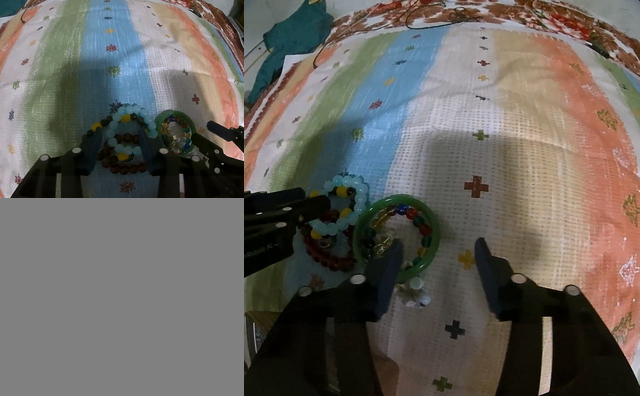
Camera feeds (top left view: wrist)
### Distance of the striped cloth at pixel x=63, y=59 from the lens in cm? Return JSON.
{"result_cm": 16.9}

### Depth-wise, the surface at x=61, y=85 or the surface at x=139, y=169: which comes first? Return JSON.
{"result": "surface at x=139, y=169"}

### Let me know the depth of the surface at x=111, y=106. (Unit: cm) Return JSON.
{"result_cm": 15.4}

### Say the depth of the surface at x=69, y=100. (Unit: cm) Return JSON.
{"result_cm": 14.7}

